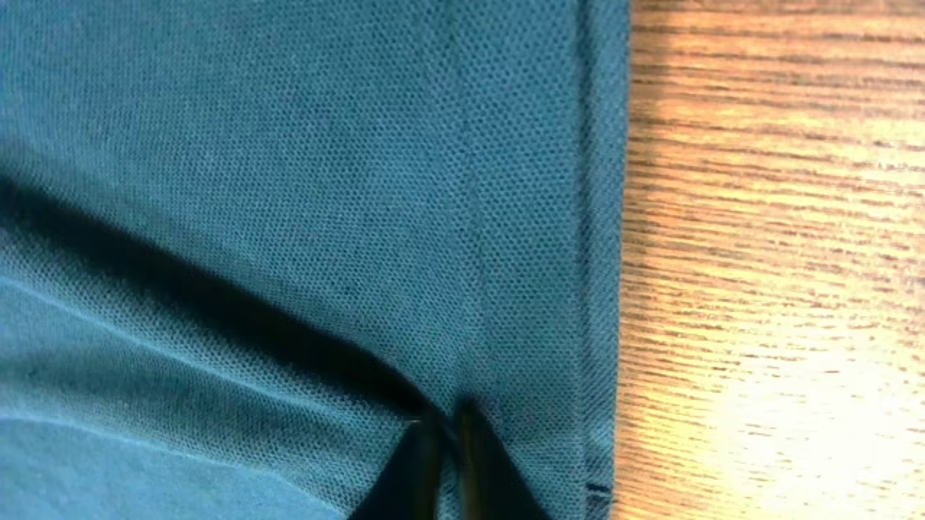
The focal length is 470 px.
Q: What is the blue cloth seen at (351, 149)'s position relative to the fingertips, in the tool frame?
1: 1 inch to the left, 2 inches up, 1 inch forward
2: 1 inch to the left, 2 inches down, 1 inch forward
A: 1
